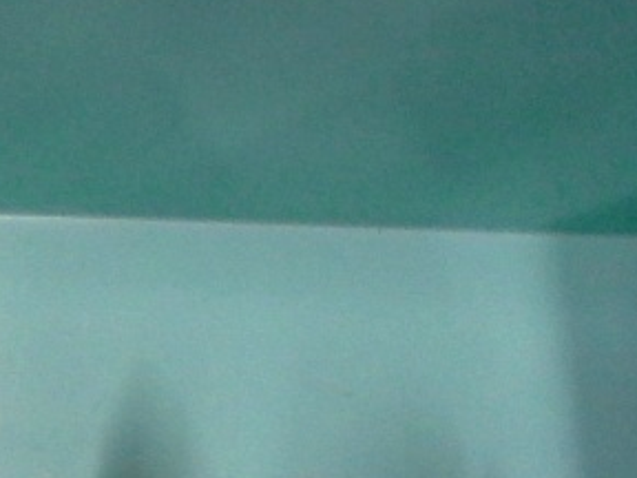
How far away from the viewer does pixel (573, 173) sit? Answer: 12.8 cm or so.
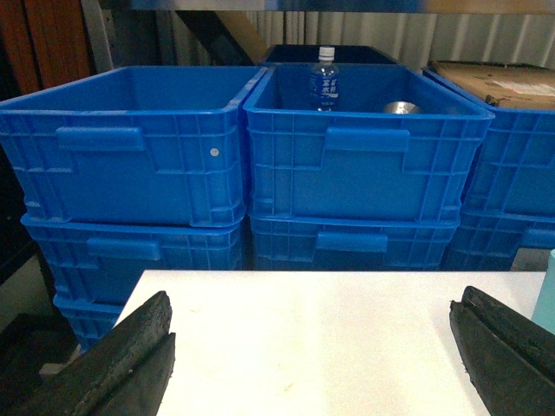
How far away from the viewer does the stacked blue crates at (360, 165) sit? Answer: 46.7 cm or so.
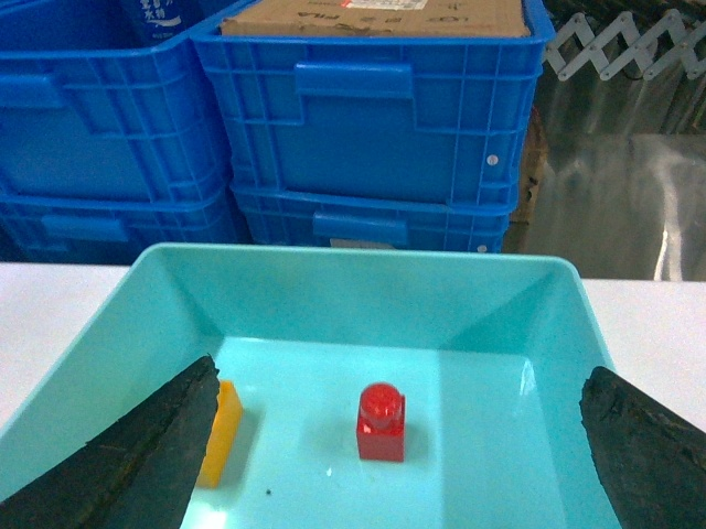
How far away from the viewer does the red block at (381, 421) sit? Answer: 27.6 cm or so.
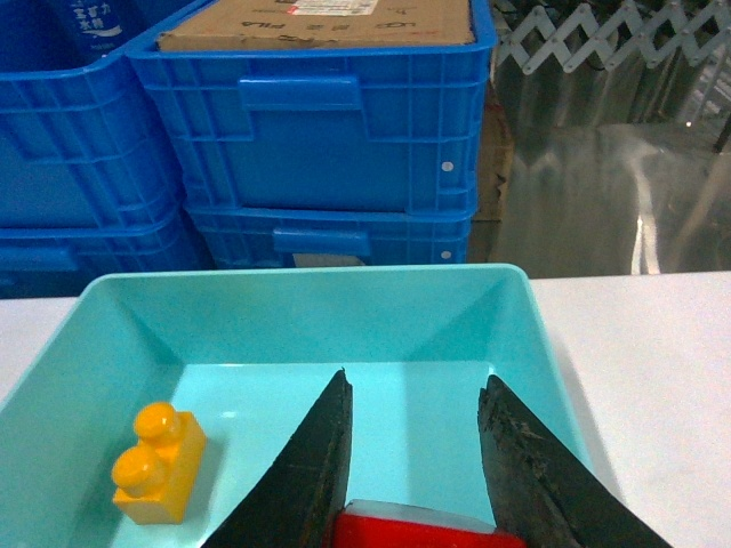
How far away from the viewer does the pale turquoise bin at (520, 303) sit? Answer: 31.1 cm or so.
